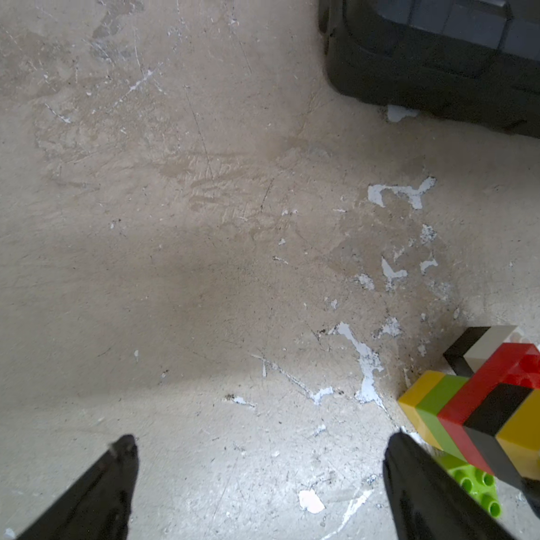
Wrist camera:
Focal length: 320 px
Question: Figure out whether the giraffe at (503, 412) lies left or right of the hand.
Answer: right

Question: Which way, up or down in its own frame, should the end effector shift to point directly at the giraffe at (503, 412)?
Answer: down

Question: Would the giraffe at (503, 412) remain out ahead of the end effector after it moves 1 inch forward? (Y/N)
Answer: Y

